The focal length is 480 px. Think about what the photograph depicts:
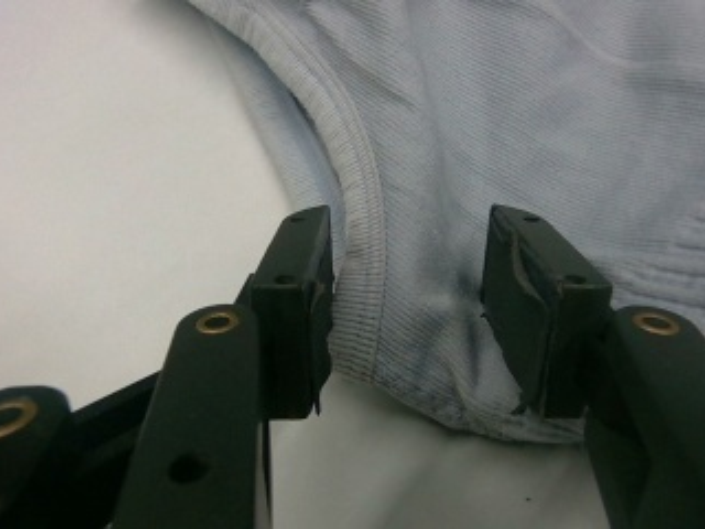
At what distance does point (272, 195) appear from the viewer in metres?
0.14

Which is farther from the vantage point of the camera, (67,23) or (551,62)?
(67,23)

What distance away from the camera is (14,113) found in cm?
18.0

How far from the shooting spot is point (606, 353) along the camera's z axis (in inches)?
2.73

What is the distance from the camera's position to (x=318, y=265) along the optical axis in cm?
8.4

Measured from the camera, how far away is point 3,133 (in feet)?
0.58

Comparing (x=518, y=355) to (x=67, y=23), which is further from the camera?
(x=67, y=23)

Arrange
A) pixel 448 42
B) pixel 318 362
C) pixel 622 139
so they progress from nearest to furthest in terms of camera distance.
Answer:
pixel 318 362 → pixel 622 139 → pixel 448 42

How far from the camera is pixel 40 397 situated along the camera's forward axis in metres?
0.06

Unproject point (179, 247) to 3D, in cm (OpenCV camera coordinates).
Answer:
(-4.9, -0.5, 13.7)

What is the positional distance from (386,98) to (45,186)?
4.49 inches

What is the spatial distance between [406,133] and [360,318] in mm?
53

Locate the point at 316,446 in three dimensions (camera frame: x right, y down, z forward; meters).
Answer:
(-0.008, 0.040, 0.105)

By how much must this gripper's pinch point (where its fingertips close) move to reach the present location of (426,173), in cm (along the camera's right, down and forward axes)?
(0.2, -2.4, 0.4)

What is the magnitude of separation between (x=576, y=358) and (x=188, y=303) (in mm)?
95

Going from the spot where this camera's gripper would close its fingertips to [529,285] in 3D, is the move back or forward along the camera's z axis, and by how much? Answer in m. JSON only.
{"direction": "back", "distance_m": 0.031}

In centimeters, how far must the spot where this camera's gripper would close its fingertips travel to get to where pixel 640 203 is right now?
5.7

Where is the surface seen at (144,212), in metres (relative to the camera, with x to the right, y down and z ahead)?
(-0.062, -0.015, 0.146)

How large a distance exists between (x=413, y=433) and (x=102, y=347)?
82 millimetres

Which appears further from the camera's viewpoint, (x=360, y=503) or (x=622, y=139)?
(x=622, y=139)

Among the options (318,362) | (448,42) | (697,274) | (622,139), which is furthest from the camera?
(448,42)

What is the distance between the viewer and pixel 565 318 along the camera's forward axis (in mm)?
71

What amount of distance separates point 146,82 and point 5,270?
0.259 feet

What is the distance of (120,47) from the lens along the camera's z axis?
188mm

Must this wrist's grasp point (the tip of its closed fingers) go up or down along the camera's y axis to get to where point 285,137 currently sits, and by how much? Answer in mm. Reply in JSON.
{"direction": "up", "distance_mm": 38}

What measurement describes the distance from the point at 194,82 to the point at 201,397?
0.465ft

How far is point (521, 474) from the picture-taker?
95 mm
